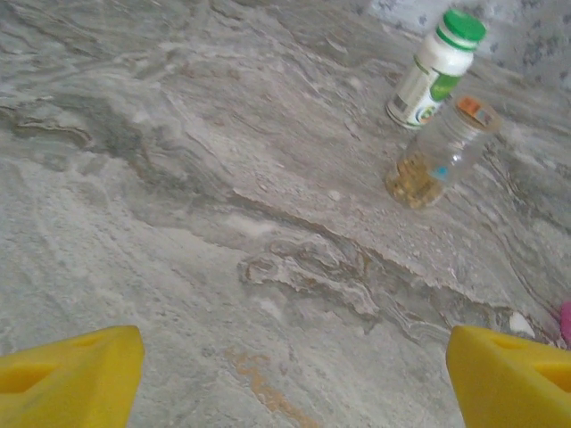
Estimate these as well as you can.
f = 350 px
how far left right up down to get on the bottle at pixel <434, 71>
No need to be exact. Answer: 129 mm right and 52 mm up, roughly.
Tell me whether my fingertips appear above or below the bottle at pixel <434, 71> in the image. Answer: In the image, the fingertips are below the bottle at pixel <434, 71>.
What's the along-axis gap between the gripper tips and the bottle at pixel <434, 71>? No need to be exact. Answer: Approx. 279 mm.
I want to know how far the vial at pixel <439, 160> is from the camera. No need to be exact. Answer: Around 265 mm.
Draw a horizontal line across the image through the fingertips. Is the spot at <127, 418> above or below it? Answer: The spot at <127, 418> appears below the fingertips in the image.
